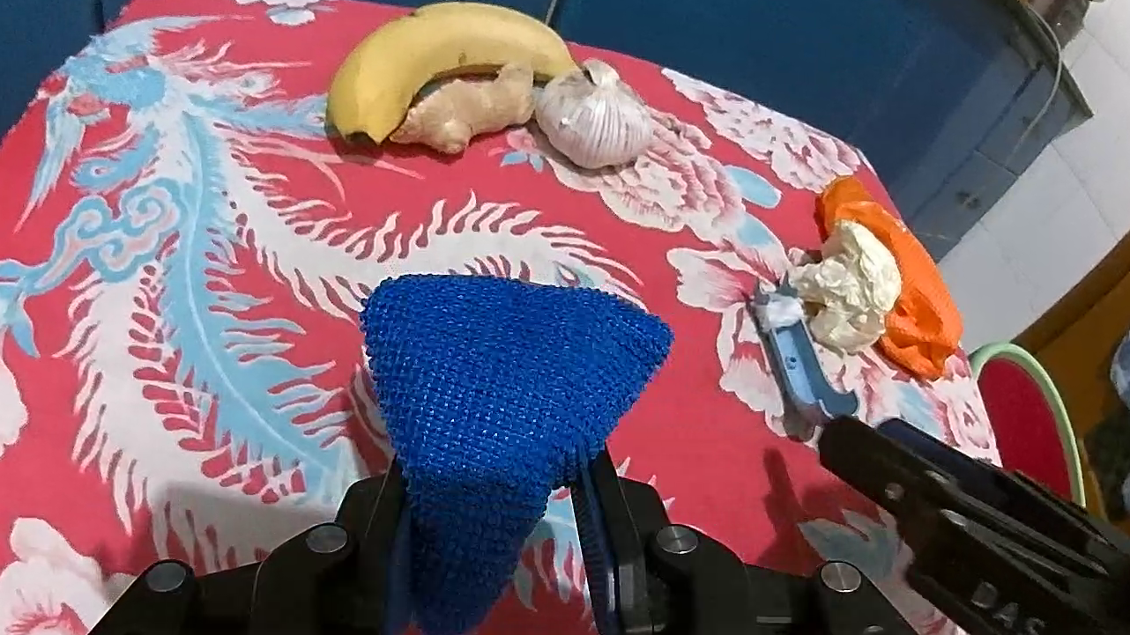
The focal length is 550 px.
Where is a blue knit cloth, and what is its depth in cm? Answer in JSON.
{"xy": [502, 386], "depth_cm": 9.8}
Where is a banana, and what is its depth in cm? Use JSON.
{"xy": [439, 40], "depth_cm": 23.5}
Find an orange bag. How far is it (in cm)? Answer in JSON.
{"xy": [924, 322], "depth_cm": 22.4}
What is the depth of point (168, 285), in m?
0.158
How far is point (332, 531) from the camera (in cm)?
7.6
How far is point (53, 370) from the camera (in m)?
0.128
